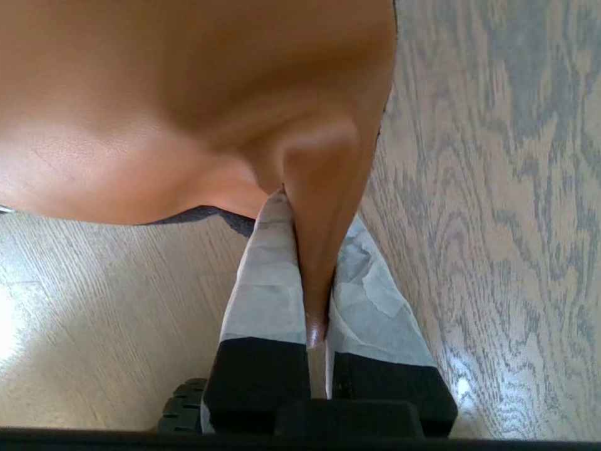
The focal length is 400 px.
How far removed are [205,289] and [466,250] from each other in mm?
265

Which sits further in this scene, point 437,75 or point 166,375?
point 166,375

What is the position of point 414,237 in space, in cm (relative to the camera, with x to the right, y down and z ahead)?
(9.7, 1.1, 35.3)

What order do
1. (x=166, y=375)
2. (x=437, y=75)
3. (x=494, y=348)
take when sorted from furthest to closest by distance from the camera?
1. (x=166, y=375)
2. (x=494, y=348)
3. (x=437, y=75)

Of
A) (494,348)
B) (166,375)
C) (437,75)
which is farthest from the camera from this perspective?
(166,375)

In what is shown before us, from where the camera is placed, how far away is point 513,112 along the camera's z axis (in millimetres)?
291

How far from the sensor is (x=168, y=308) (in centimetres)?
46.6

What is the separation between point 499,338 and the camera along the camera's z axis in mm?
379

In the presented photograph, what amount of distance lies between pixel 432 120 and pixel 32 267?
19.89 inches

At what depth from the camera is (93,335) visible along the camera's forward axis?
529 millimetres

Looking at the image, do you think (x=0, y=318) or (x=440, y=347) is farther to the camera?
(x=0, y=318)

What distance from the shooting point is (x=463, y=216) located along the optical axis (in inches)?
13.16

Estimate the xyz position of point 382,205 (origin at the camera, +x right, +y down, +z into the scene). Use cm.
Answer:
(6.8, -1.7, 34.6)

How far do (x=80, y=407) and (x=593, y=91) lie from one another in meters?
0.77

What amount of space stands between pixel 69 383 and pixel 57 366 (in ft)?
0.12

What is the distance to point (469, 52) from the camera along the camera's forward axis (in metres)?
0.28

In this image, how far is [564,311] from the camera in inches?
13.84

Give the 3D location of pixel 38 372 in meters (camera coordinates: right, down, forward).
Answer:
(-0.427, 0.240, 0.618)

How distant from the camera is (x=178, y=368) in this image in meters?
0.51

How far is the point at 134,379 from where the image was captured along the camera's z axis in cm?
55.2

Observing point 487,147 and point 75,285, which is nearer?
point 487,147

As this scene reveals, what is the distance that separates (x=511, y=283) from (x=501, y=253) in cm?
3.1

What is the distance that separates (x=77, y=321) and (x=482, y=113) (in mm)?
531
